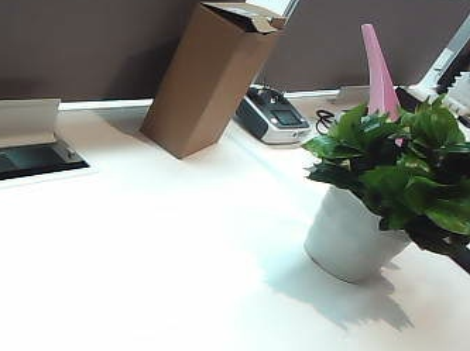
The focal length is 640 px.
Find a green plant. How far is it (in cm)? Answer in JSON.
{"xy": [435, 186], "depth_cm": 86.1}
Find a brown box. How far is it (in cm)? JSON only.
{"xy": [227, 40], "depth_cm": 99.8}
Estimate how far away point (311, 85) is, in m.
1.701
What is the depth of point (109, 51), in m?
1.020
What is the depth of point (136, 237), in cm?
86.8
